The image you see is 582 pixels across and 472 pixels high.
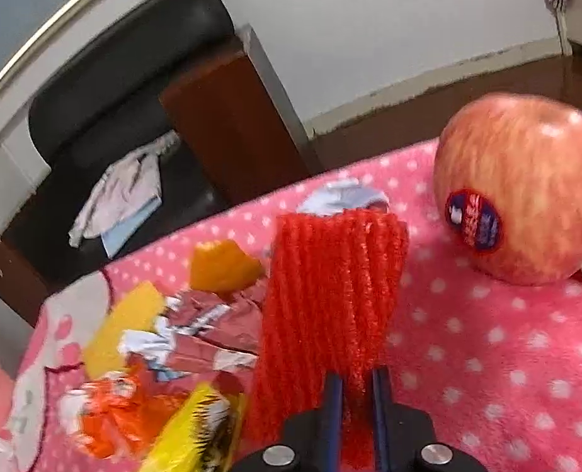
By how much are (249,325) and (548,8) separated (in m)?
1.788

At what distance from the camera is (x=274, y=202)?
0.269 metres

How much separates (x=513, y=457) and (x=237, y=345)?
12.7 cm

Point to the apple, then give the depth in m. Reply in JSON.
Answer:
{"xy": [526, 187], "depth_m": 0.115}

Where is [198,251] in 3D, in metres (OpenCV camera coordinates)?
(-0.049, 0.007, 0.203)

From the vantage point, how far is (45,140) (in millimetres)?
1163

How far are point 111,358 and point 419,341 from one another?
0.650 ft

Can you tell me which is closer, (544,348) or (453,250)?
(544,348)

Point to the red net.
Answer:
(334, 301)

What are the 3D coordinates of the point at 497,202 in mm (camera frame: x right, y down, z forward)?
(72, -13, 123)

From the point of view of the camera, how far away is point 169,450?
5.79 inches

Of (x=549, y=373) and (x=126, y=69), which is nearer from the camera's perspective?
(x=549, y=373)

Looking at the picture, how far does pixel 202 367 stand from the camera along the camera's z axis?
0.172 metres

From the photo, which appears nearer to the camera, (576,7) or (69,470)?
(69,470)

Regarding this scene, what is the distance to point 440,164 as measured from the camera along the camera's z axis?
147mm

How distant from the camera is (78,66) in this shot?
1110 mm

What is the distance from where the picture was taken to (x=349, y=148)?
1.359m

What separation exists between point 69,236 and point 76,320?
0.793 m

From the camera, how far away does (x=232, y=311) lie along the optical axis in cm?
18.7
